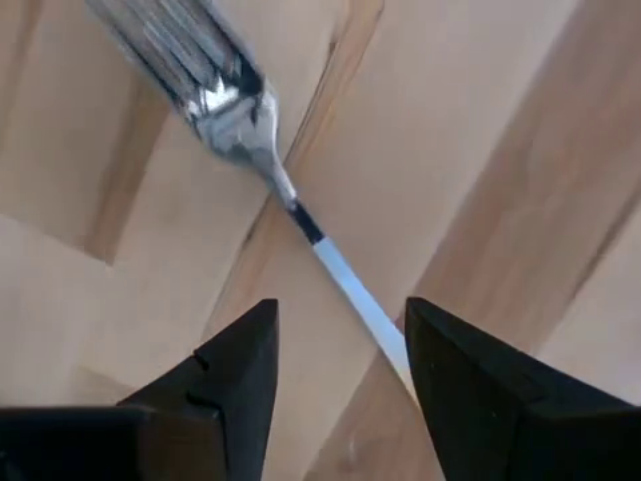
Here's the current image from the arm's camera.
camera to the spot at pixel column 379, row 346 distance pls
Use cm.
Approximately 13.8 cm.
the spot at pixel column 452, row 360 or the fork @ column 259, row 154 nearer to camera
The spot at pixel column 452, row 360 is closest.
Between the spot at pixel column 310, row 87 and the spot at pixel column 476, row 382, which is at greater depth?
Farther: the spot at pixel column 310, row 87
